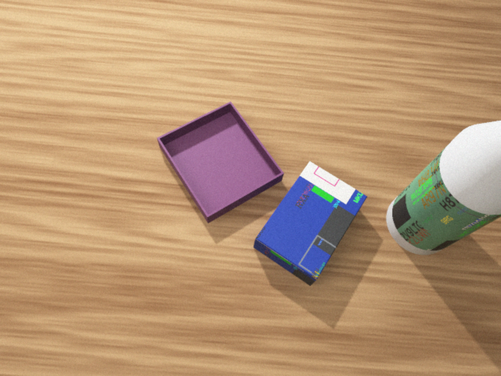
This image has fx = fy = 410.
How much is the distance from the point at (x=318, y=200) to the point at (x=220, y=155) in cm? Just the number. 11.0
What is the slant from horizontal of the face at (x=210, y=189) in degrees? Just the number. 0
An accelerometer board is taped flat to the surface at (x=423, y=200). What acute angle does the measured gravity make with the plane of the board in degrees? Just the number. 0
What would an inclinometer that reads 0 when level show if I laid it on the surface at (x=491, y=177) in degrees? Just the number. 63
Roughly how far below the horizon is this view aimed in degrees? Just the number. 66
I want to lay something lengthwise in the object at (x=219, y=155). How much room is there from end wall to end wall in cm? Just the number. 9.2
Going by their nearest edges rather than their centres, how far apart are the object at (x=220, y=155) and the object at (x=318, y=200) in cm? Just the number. 1.5
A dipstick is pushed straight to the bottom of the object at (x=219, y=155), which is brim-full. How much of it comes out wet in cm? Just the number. 1.5
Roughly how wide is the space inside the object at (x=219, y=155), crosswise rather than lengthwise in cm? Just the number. 8.0
